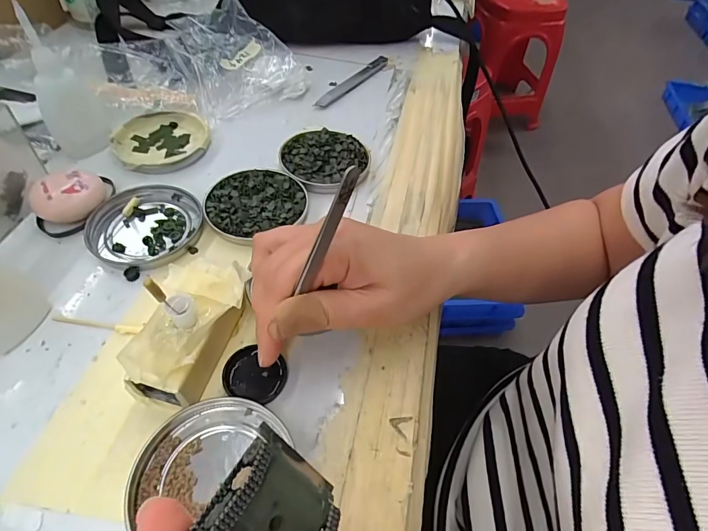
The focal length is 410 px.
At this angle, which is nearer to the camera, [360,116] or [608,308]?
[608,308]

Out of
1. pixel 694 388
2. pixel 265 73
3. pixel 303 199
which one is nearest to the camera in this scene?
pixel 694 388

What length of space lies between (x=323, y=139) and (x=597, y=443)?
0.997ft

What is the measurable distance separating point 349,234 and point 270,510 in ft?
0.42

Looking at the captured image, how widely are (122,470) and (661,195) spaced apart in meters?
0.35

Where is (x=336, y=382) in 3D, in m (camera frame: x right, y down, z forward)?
(-0.010, 0.070, 0.243)

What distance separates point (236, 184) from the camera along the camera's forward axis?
332 mm

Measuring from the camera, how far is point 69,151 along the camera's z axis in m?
0.35

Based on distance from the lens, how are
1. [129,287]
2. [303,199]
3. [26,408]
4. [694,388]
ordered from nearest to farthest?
[694,388], [26,408], [129,287], [303,199]

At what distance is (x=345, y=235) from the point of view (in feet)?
0.70

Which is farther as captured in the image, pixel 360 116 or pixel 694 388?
pixel 360 116

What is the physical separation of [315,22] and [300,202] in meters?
0.32

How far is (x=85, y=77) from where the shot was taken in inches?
14.86

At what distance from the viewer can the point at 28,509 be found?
0.20 meters

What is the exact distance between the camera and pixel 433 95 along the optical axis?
0.45 metres

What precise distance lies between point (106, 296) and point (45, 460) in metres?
0.10

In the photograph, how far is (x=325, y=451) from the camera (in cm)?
22.0

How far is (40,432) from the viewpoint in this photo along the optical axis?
216 mm

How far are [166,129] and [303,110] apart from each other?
0.439 feet

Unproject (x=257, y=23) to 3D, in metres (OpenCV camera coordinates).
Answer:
(-0.102, -0.257, 0.432)

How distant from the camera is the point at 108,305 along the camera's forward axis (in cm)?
26.6

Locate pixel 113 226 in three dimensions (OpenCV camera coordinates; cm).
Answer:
(-18.0, -3.0, 30.5)

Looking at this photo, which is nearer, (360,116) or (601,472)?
(601,472)
